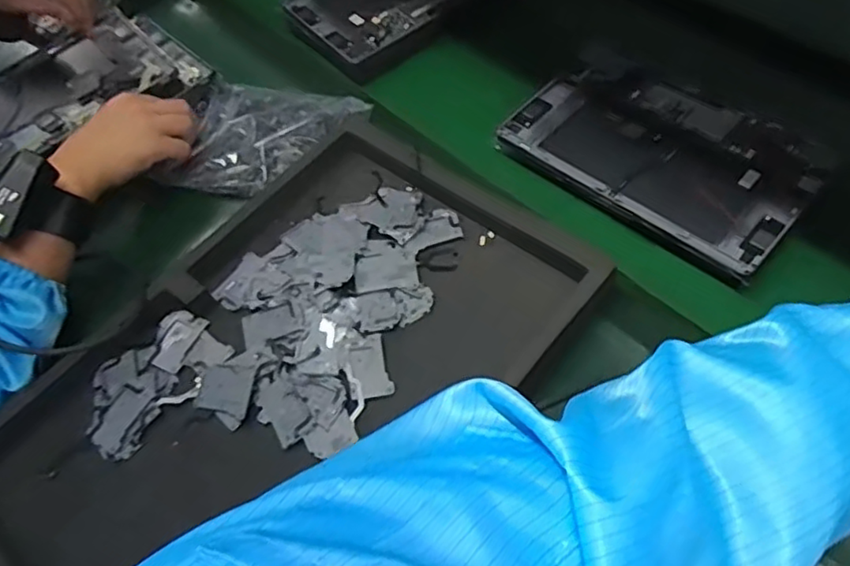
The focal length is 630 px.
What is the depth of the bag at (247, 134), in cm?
63.2
